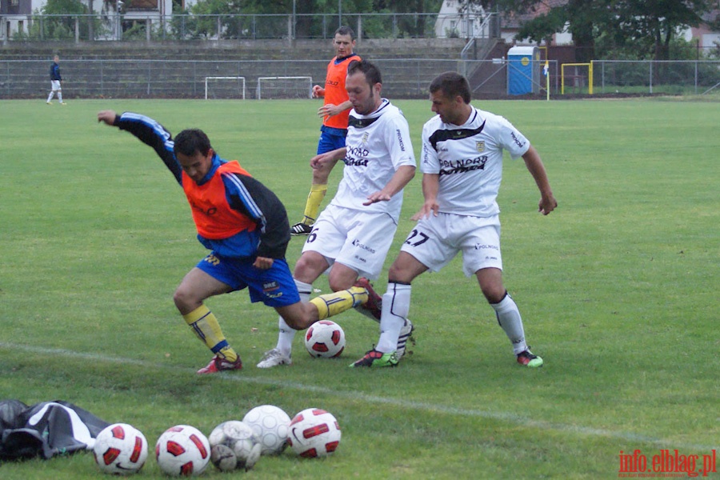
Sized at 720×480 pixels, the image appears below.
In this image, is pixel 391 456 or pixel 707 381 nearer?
pixel 391 456

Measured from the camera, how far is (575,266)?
1863 centimetres

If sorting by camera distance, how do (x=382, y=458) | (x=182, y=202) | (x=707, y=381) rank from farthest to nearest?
(x=182, y=202) → (x=707, y=381) → (x=382, y=458)

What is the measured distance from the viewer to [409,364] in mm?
12433

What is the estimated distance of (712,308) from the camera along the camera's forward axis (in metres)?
15.2

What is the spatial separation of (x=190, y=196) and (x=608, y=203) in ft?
51.8

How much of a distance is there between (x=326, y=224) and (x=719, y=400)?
364cm

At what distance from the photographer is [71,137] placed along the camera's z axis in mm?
48505

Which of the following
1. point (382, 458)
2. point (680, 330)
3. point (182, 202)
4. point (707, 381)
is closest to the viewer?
point (382, 458)

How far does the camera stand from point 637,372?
1178cm

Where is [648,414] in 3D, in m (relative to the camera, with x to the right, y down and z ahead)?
(1.52, 0.92, 10.14)

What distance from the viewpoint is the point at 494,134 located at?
40.3ft

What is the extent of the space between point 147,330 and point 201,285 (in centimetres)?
249

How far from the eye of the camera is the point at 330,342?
12770mm

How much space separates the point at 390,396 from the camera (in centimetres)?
1092

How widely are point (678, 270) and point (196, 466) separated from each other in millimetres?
10416

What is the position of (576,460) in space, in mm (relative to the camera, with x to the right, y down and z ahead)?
(996, 1014, 8825)

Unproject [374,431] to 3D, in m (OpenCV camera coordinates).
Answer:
(0.07, 0.97, 9.74)

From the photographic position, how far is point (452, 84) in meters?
11.9

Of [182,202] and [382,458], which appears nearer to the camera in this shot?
[382,458]

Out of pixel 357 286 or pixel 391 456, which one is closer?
pixel 391 456

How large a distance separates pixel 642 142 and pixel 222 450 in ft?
121

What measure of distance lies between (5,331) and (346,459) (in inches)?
216
